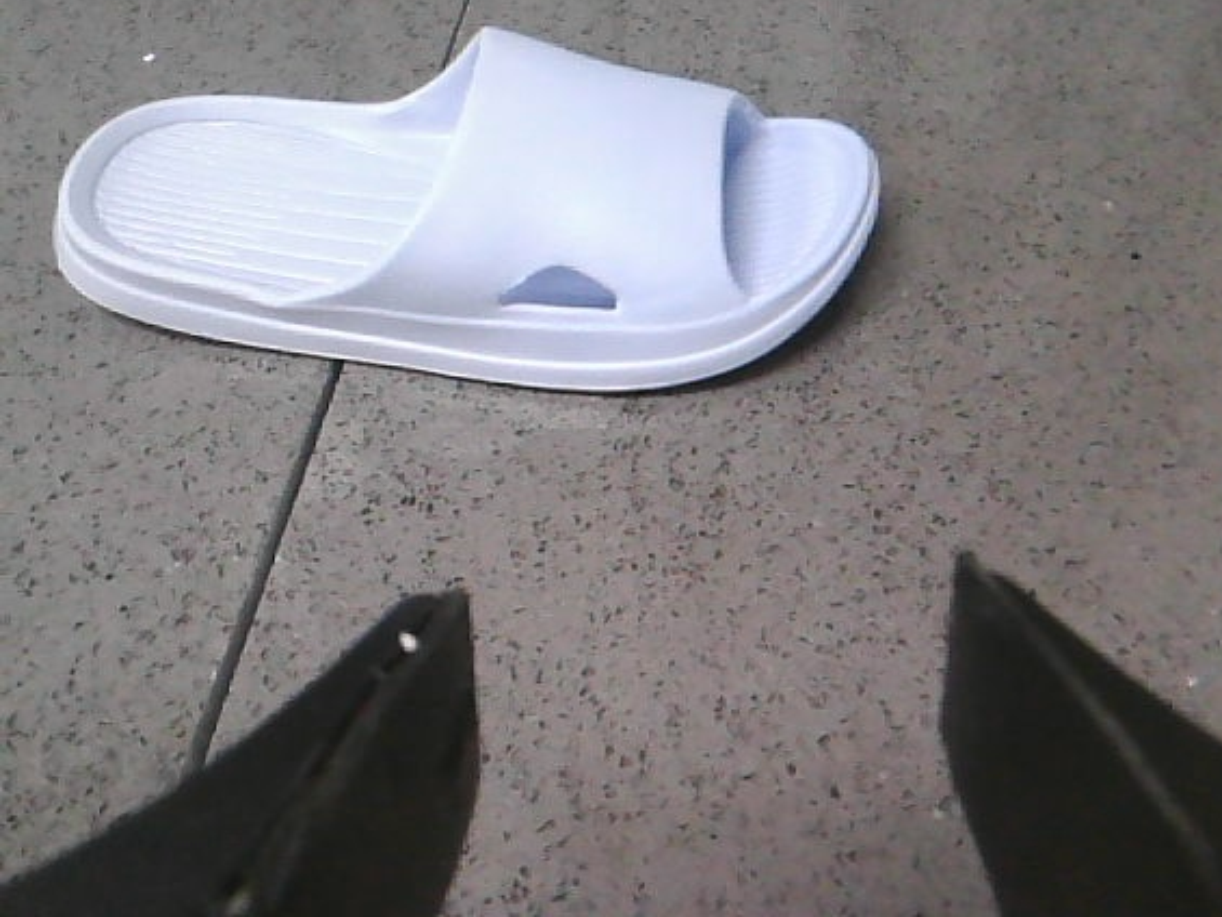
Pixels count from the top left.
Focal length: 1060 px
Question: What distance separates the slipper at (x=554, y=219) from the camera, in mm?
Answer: 281 millimetres

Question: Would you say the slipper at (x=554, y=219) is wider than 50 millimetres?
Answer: yes

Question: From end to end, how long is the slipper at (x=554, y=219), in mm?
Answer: 229 millimetres

